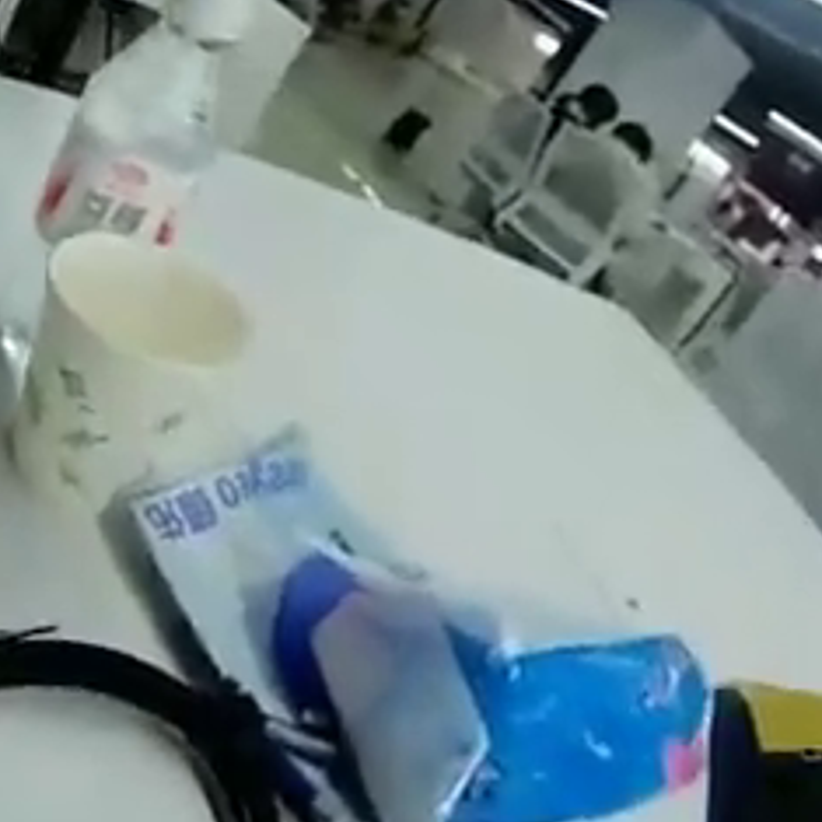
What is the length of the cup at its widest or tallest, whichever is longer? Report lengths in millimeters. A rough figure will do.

92

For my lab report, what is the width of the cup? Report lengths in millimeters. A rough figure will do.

62

